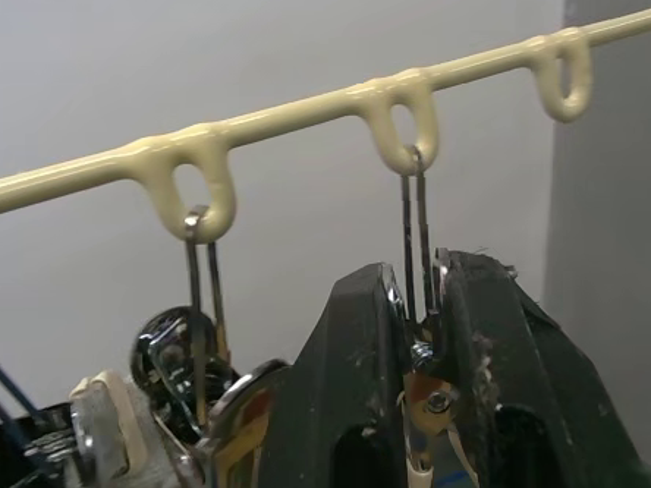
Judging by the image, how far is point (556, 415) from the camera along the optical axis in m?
0.062

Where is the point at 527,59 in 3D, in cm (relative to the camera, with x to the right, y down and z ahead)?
(4.2, -3.8, 11.6)

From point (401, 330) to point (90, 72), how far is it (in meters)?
0.702

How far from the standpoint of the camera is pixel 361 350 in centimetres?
7.7

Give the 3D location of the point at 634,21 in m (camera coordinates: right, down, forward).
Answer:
(0.071, -0.051, 0.126)

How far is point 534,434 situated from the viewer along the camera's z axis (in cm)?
6.2

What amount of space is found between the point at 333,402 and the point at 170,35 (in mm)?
715

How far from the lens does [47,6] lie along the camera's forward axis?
0.660 metres

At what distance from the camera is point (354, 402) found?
0.226 feet

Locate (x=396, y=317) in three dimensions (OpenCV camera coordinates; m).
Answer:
(0.012, 0.012, 0.092)

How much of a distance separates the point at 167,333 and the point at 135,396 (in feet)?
0.057

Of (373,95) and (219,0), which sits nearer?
(373,95)

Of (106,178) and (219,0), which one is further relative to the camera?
(219,0)

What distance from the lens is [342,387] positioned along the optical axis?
2.80 inches

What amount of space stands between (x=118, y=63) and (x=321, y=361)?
708 mm

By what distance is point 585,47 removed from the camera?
0.383 feet

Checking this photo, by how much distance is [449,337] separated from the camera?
0.292 ft

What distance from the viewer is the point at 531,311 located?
7.8 cm

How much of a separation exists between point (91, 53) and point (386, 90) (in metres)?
0.663

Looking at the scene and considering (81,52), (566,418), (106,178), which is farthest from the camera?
(81,52)

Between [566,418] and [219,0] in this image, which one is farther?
[219,0]

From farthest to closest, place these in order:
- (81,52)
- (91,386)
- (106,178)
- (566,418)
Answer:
(81,52)
(91,386)
(106,178)
(566,418)
